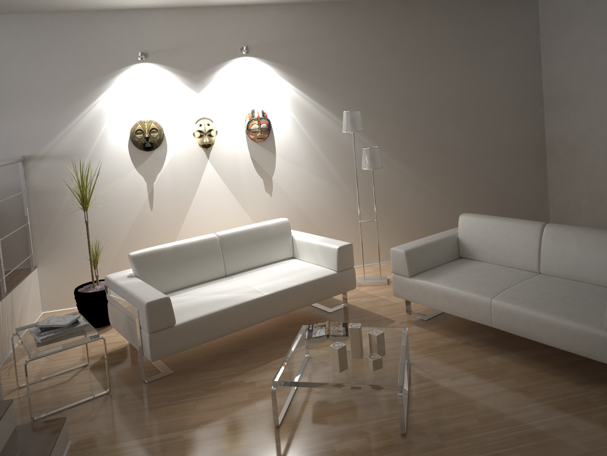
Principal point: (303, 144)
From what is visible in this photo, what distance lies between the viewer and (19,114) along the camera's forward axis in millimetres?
4810

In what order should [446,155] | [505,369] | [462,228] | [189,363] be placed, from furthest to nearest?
[446,155]
[462,228]
[189,363]
[505,369]

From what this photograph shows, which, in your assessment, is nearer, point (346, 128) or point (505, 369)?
point (505, 369)

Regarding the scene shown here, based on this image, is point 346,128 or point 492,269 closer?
point 492,269

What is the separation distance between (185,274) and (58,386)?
1.11m

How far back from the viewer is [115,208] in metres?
5.02

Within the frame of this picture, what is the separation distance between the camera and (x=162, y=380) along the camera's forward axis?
3.43 meters

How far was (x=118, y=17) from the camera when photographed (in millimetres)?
4949

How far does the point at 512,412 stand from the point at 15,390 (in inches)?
123

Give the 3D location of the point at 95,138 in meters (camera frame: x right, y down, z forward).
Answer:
(-1.98, -0.06, 4.95)

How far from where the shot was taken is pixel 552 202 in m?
5.94

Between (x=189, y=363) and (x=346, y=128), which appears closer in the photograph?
(x=189, y=363)

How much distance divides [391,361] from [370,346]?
5.8 inches

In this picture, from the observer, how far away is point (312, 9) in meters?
5.33

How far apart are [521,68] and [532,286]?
312 centimetres

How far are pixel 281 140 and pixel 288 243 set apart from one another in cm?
114

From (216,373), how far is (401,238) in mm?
2767

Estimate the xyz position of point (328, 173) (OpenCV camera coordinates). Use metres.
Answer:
(0.26, 0.30, 5.44)

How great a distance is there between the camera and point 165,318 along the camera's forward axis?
3.34 m

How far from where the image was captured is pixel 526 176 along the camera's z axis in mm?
5918

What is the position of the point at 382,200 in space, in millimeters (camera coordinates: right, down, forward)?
(843, 602, 5573)

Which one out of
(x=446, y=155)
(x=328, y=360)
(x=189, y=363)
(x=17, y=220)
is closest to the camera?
(x=328, y=360)

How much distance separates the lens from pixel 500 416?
9.01ft
